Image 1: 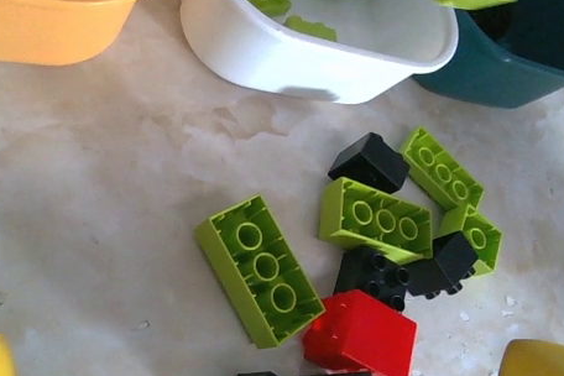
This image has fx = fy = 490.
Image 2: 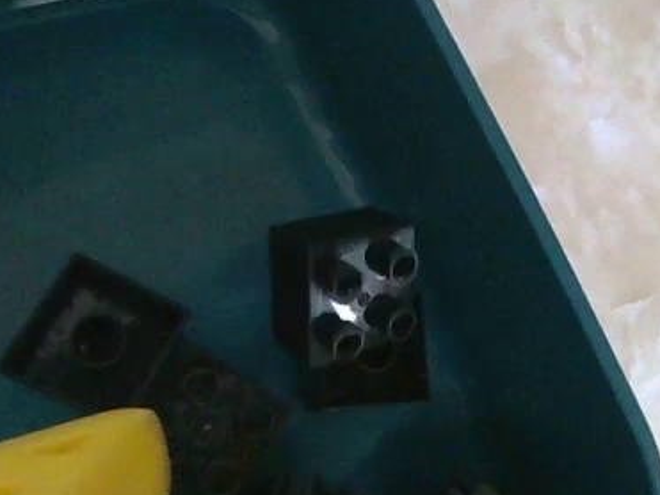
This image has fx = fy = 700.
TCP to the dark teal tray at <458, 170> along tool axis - 106mm.
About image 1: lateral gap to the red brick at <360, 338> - Right: 47mm.
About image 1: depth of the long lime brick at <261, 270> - 229mm.
